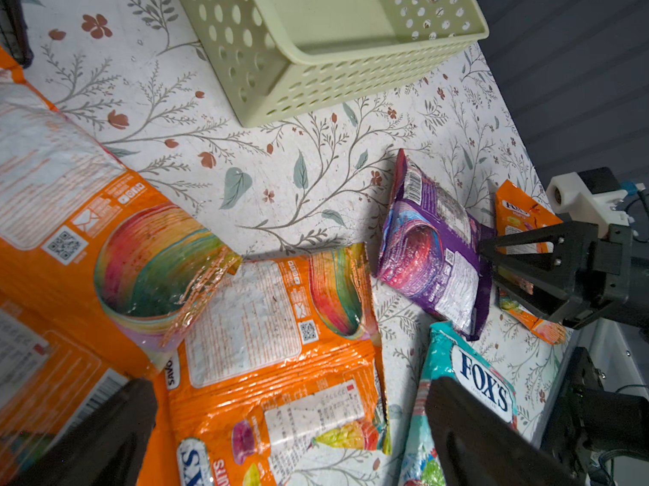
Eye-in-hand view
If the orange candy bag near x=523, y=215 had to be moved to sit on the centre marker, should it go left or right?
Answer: Left
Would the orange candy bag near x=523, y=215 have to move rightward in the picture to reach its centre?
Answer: No
